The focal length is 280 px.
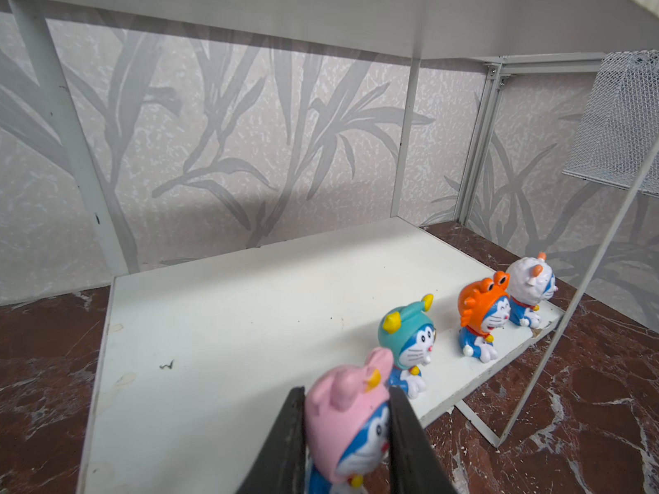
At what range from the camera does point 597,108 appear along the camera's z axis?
444mm

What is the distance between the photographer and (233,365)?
161 mm

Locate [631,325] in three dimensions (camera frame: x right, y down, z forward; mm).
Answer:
(503, 122, 424)

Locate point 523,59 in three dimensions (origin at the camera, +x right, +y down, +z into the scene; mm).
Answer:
(426, -384, 574)

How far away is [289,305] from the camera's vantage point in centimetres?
20.4

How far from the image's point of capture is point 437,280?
0.768 feet

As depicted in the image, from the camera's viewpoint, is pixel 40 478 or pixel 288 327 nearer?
pixel 288 327

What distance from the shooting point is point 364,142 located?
0.61 m

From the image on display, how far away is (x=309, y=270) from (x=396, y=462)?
7.33 inches

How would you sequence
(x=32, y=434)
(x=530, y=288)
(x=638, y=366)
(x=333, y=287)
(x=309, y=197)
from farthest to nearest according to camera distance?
(x=309, y=197)
(x=638, y=366)
(x=32, y=434)
(x=333, y=287)
(x=530, y=288)

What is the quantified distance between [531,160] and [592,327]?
0.38 metres

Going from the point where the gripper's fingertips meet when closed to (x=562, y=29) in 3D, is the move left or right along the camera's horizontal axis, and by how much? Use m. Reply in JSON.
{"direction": "right", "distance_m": 0.110}

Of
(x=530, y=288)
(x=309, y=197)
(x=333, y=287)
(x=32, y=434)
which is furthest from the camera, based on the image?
(x=309, y=197)

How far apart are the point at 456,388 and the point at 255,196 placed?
1.644 feet

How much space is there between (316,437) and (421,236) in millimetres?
264

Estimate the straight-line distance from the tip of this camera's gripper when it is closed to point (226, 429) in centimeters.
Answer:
7.1

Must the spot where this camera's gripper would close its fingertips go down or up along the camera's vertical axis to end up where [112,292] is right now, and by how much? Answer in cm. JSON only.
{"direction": "up", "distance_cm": 1.9}

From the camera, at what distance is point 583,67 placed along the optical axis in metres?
0.48

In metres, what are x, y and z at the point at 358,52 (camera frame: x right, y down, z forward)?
(0.057, -0.350, 0.530)

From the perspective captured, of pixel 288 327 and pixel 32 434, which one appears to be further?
pixel 32 434

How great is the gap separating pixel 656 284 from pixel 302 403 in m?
0.71

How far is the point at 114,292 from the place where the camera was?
0.21 meters

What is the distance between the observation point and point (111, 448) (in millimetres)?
126

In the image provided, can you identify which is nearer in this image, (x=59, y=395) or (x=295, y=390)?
(x=295, y=390)

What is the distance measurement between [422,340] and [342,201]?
54.4 cm

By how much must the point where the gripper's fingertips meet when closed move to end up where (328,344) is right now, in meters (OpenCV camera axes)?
(-0.006, 0.007, 0.080)

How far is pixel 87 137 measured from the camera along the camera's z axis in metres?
0.44
